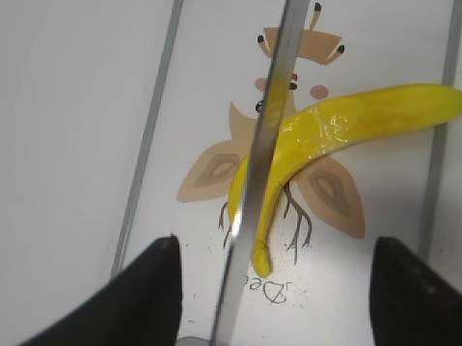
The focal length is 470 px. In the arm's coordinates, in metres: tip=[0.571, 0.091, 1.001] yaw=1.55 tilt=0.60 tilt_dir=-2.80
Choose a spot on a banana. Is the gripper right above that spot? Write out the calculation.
Banana: pixel (335, 123)
Where the gripper would land: (344, 256)
Offset right in the picture: about -0.001 m
Offset up in the picture: about 0.087 m
Picture right, in the arm's axes = (cos(yaw), sin(yaw)) = (cos(1.55), sin(1.55)) = (0.021, 1.000)
Picture up, in the arm's axes = (-sin(yaw), cos(yaw)) = (-1.000, 0.021)
Move = offset right * picture right + offset up * picture up = -0.001 * (0.021, 1.000) + 0.087 * (-1.000, 0.021) = (-0.087, 0.001) m
Target = tip + move = (0.571, 0.091) + (-0.087, 0.001) = (0.484, 0.092) m
Length of the move = sqrt((-0.087)^2 + 0.001^2) = 0.087 m
Lined up (within 0.02 m)? 0.087 >= 0.02, so no
